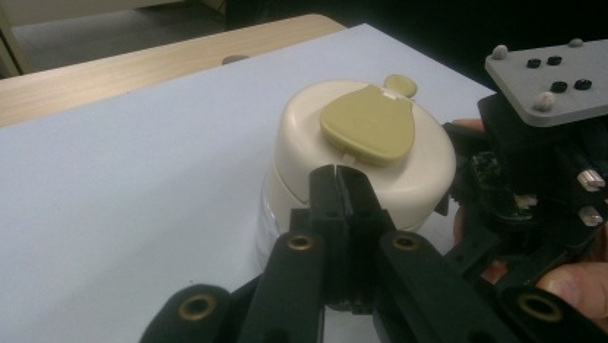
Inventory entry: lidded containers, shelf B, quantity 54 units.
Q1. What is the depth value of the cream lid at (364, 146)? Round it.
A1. 4 inches.

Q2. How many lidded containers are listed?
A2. The entry lists 54 units.

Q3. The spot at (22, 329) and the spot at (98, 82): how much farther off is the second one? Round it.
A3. 7 inches.

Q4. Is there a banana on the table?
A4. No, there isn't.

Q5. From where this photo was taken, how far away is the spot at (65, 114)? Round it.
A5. 10 inches.

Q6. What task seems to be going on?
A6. A gripper seems to be reaching for a lidded container on the table.

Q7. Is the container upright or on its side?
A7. The container is upright.

